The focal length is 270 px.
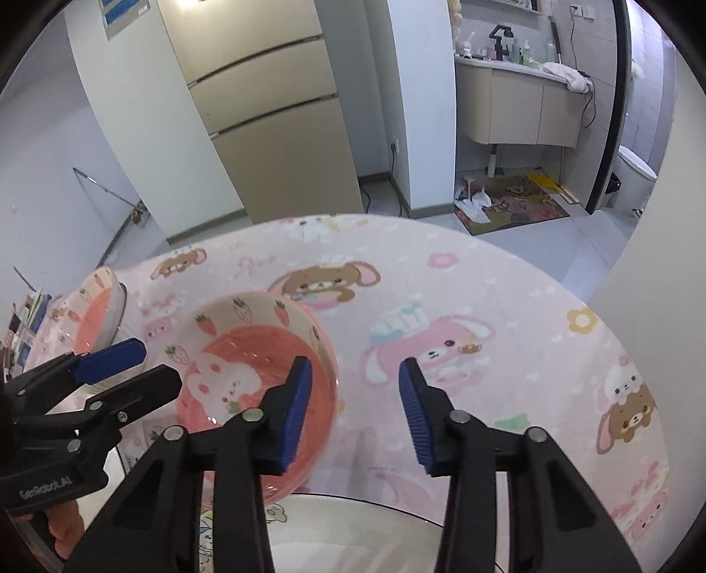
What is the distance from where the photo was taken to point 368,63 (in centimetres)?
103.5

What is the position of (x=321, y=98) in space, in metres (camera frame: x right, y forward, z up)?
(-0.109, 0.790, 0.711)

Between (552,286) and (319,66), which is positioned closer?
(552,286)

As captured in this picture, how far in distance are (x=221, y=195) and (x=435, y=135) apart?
134.3cm

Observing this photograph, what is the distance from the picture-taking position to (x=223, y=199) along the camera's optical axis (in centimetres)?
157.6

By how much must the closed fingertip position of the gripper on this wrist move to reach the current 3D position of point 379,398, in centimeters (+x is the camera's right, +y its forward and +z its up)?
(1.6, 3.2, -2.9)

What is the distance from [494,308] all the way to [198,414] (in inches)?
8.80

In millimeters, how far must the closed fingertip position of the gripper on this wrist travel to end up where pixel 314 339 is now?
25

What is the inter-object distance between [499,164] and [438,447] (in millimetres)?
1982

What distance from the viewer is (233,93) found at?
0.700 m

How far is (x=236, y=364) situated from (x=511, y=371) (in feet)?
0.610

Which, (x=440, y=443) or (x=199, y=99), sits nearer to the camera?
(x=440, y=443)

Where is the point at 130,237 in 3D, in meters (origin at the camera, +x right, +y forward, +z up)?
(-2.324, 2.096, 0.600)

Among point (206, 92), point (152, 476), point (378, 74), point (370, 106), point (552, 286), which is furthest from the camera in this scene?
point (370, 106)

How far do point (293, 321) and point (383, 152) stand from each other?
1.627 meters

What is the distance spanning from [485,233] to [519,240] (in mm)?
187

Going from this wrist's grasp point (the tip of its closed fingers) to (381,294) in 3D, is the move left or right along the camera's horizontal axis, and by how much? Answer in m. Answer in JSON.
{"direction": "right", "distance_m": 0.023}

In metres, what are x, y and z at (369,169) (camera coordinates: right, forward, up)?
(0.117, 1.577, 0.788)

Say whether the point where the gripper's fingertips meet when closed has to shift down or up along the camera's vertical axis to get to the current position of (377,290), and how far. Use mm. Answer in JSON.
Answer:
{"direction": "up", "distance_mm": 40}

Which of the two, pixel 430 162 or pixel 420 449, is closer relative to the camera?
pixel 420 449

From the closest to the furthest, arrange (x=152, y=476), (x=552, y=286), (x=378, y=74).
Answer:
(x=152, y=476) < (x=552, y=286) < (x=378, y=74)

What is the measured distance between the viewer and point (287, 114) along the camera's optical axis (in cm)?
81.0

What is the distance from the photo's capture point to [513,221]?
1240mm

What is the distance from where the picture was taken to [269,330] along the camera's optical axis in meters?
0.159

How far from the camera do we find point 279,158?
947 millimetres

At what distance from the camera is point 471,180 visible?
151.2 centimetres

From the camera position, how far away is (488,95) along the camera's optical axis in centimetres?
82.2
